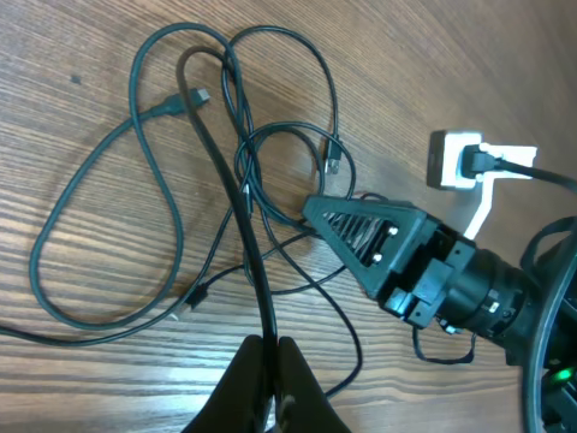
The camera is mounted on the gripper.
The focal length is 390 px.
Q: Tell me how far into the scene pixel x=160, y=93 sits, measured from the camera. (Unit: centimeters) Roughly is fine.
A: About 25 cm
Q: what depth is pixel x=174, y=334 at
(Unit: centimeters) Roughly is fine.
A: About 28 cm
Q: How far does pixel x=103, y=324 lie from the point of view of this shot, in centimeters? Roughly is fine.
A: About 25 cm
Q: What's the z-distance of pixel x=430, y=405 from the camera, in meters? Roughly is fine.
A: About 0.55 m
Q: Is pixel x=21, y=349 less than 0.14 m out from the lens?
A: No
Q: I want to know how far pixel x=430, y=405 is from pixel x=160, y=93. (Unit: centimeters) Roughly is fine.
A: About 54 cm
